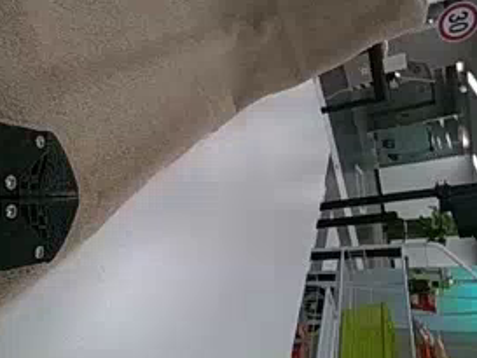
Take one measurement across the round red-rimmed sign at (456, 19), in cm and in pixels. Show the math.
Actual span ≈ 44.8 cm
Endpoints: (446, 9), (471, 34)
Span in the image = √((471 - 446)² + (34 - 9)²) = 35 px
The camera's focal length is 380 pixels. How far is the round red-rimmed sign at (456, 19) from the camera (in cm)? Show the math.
Distance from the camera = focal length × actual span / span in the image = 380 × 44.8 / 35 = 486.4 cm
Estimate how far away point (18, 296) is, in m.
0.191
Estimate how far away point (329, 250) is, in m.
2.053
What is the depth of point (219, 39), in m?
0.405
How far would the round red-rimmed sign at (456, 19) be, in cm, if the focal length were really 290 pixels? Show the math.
Distance from the camera = focal length × actual span / span in the image = 290 × 44.8 / 35 = 371.2 cm
